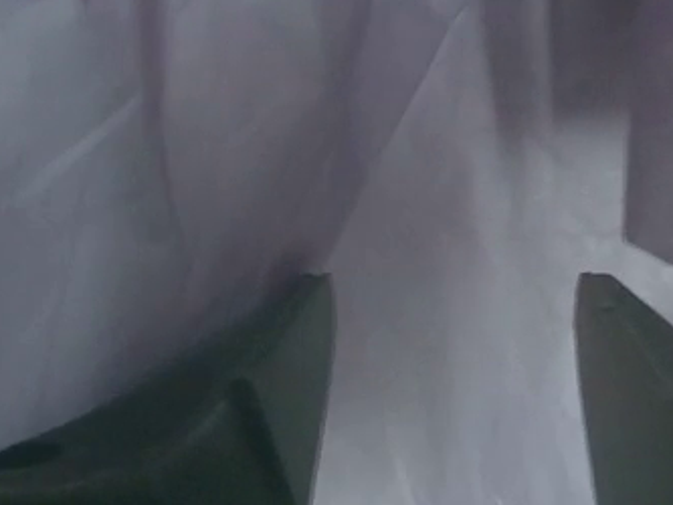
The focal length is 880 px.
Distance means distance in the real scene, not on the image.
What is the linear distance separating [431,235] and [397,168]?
1.8 cm

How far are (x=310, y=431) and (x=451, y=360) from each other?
0.093m

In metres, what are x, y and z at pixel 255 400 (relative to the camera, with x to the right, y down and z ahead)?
(-0.008, 0.015, 0.097)

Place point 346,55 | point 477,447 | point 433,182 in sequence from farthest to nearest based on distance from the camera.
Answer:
point 477,447 > point 433,182 > point 346,55

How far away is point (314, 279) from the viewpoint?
5.47 inches

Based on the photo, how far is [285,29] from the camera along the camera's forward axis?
0.154m

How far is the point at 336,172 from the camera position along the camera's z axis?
0.626ft

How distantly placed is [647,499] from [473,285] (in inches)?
4.67

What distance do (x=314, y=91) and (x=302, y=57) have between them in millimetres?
10

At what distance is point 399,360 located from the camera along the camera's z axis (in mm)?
219

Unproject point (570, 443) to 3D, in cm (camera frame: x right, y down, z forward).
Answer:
(6.1, 4.9, 22.3)

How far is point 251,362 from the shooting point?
10.3 cm

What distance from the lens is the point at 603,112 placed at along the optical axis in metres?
0.182

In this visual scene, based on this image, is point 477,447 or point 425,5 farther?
point 477,447

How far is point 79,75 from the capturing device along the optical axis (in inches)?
5.74

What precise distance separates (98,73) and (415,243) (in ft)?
0.279

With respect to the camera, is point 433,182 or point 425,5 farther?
point 433,182

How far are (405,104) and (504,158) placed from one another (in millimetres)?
25

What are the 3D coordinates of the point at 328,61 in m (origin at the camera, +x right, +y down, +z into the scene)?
(-0.001, -0.037, 0.167)

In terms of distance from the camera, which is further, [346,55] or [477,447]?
[477,447]

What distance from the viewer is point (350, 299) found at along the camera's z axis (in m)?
0.213

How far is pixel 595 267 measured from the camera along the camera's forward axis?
0.656 ft

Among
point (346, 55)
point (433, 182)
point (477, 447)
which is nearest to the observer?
point (346, 55)
